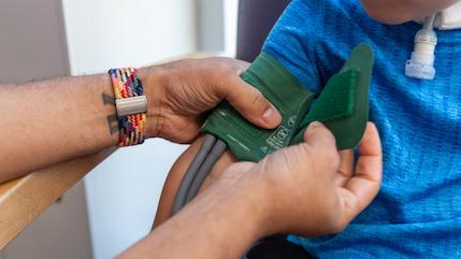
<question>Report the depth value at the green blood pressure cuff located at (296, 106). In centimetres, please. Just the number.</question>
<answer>67.6</answer>
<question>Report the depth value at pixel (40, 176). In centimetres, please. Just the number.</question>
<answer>64.9</answer>
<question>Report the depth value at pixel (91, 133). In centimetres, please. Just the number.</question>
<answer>68.4</answer>
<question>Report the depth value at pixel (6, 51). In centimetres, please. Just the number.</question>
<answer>89.7</answer>
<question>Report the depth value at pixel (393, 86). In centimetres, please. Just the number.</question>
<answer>67.6</answer>
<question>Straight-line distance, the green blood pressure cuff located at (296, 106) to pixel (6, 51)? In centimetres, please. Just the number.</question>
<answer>38.7</answer>
